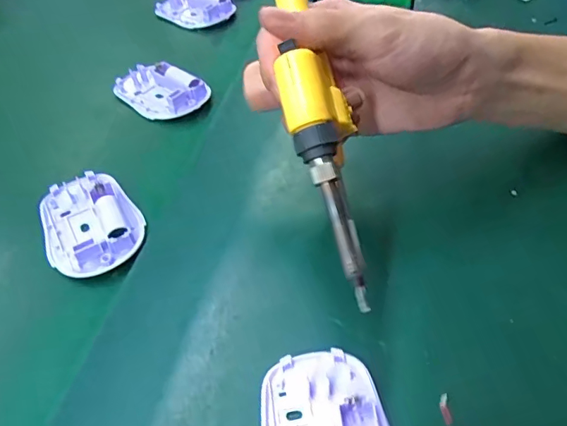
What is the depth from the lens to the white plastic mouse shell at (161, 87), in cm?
40.9
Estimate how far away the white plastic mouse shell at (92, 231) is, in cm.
31.1
